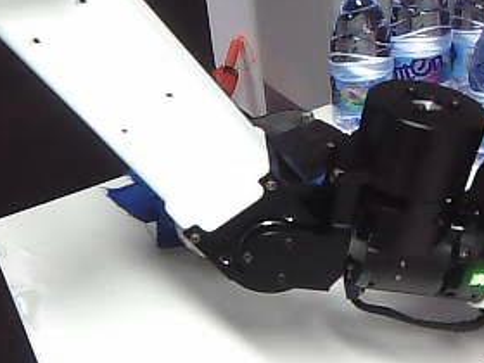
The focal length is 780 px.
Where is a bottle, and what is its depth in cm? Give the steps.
Location: (362, 63)
Edges: (331, 50), (389, 50)
Size in the image = 389 - 331 = 58 px
Actual size: about 6.1 cm
Distance = focal length * actual size / size in the image = 780 * 6.1 / 58 = 82.0 cm
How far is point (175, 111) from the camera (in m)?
0.41
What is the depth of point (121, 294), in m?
0.67
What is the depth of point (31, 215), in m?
0.80
